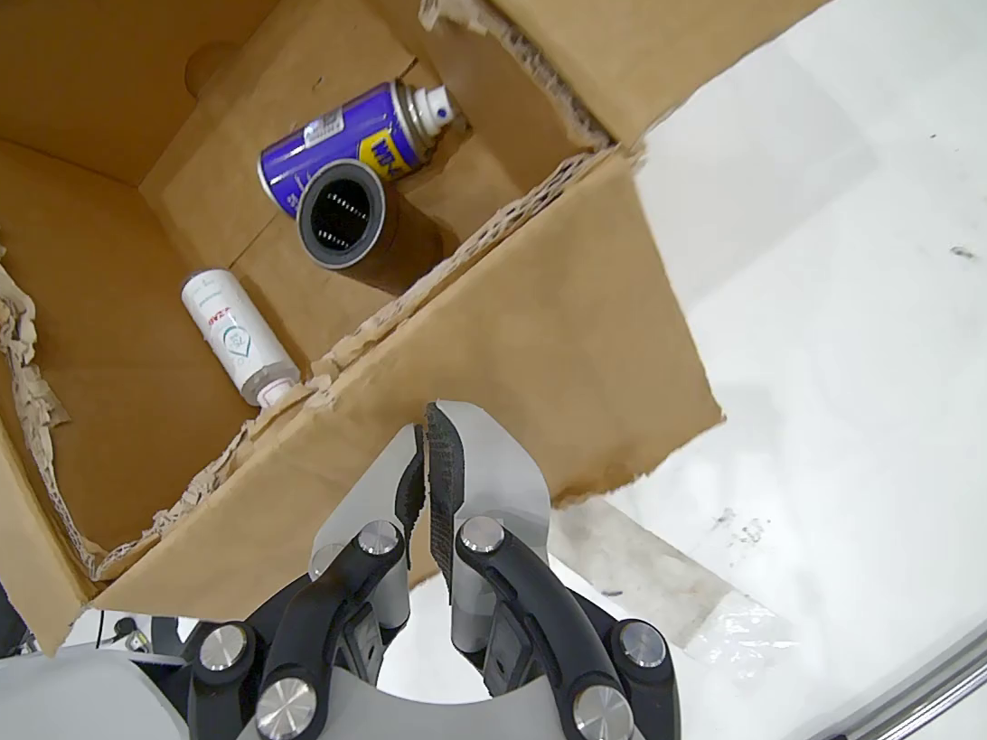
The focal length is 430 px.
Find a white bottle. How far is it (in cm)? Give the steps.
Position in the image: (237, 338)
Opposite edges: (213, 353), (263, 319)
Apparent size = √((263 - 213)² + (353 - 319)²) = 60 px
Physical size ≈ 3.6 cm
Distance = focal length × physical size / apparent size = 430 × 3.6 / 60 = 25.8 cm
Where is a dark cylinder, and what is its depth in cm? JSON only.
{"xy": [343, 215], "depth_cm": 20.8}
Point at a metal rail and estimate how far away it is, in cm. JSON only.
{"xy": [902, 703], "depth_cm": 20.3}
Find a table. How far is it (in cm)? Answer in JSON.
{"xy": [856, 269], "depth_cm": 19.6}
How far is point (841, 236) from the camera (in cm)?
19.7
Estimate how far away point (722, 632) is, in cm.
23.1
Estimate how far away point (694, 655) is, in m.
0.237
